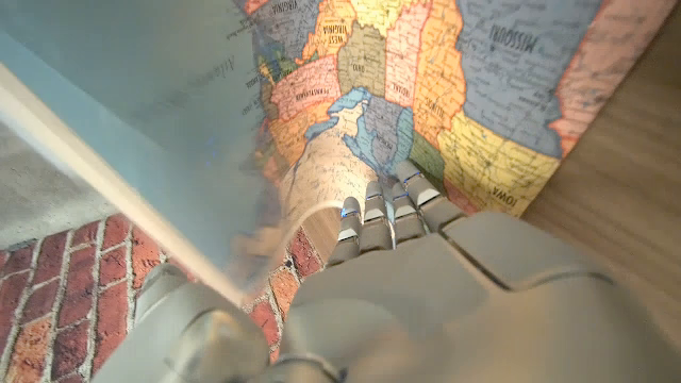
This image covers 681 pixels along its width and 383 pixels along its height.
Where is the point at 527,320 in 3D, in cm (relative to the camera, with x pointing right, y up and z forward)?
(4.0, -2.4, 4.9)

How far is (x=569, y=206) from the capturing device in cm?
9.4

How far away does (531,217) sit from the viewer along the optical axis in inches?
4.20

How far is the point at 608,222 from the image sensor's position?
0.086m

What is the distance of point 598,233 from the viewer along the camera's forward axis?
90 mm

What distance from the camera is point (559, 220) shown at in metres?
0.099

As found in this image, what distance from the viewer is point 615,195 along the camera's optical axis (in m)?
0.082

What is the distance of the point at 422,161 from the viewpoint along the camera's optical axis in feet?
0.441

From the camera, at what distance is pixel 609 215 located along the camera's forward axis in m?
0.085

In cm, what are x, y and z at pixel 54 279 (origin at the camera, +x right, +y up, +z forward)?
(-65.5, -17.5, 55.3)

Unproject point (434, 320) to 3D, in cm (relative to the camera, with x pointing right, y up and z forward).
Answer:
(2.3, -2.6, 5.5)

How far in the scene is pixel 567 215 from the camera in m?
0.095
